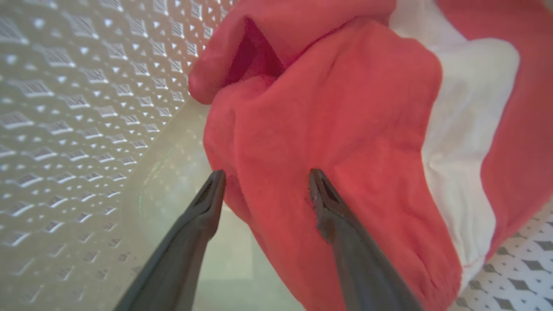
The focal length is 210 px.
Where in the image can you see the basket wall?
(65, 107)

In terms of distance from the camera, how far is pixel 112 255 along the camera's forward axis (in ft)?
0.397

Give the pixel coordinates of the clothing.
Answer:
[345, 129]

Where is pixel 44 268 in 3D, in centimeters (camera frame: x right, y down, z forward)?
(-9.9, 5.1, 8.5)

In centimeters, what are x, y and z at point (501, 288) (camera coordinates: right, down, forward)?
(12.1, 7.5, 10.4)

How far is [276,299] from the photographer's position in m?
0.161

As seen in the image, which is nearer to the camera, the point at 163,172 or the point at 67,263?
the point at 67,263

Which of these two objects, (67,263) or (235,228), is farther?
(235,228)

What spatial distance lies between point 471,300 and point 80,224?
21.2 cm

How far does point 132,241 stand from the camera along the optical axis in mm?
133

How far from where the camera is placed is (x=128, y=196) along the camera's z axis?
0.421 ft

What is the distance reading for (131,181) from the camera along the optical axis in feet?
0.419

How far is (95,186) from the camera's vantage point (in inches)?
4.16

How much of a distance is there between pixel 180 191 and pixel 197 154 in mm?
28

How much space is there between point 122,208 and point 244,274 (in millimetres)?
97

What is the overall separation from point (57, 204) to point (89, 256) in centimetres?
3.9

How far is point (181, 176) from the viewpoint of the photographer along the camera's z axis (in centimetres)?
14.6

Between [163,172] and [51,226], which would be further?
[163,172]

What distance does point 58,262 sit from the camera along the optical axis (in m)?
0.092
